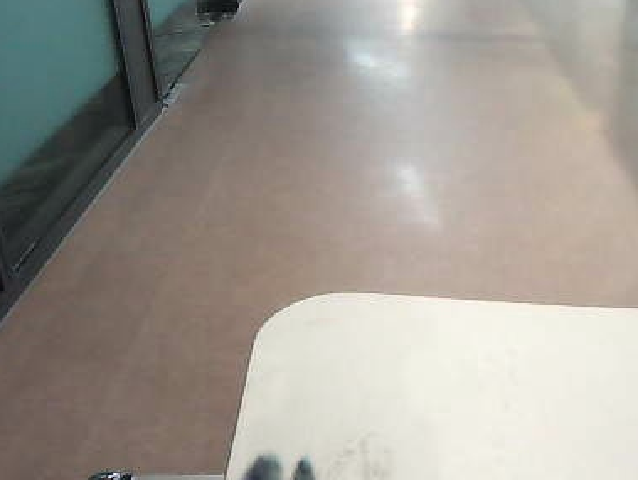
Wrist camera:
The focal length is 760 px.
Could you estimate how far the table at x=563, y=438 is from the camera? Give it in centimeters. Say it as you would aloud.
thirty-four centimetres

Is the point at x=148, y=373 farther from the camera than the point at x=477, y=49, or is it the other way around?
the point at x=477, y=49

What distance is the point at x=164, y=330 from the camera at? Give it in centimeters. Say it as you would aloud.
one hundred fifty-seven centimetres

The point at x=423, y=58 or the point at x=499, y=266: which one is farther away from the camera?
the point at x=423, y=58

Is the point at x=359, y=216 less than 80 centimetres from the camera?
nope

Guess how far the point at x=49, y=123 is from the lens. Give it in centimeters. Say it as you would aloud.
one hundred ninety-three centimetres

